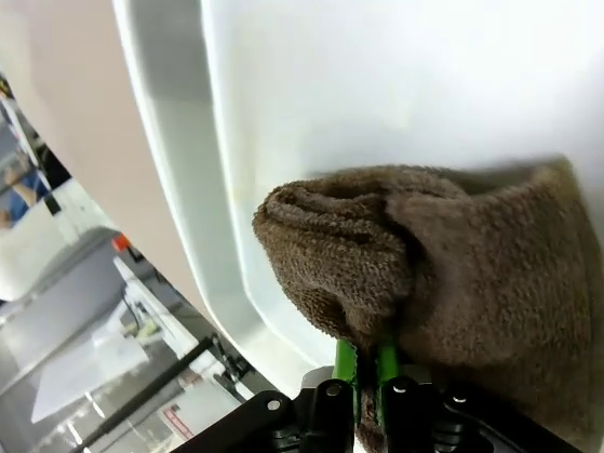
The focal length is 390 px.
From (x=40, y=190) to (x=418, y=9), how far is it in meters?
2.450

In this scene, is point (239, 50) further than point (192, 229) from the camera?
No

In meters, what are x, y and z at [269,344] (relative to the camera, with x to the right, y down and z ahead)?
(-0.022, 0.082, 0.266)

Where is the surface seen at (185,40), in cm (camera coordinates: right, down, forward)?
(-4.1, -6.6, 12.6)

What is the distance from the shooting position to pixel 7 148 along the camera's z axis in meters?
4.048

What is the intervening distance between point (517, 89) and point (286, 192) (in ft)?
0.255

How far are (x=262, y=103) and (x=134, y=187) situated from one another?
0.215m

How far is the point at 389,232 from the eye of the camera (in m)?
0.105

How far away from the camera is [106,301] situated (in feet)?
10.424

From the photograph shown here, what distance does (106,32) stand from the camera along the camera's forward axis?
175mm

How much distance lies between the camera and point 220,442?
85mm

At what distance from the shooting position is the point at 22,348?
284.3 cm

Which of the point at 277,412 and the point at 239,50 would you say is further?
the point at 239,50

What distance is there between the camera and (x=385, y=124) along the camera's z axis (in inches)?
3.87

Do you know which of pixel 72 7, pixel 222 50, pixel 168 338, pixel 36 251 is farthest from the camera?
pixel 168 338

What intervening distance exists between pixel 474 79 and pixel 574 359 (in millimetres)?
77

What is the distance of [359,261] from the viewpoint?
0.353 feet
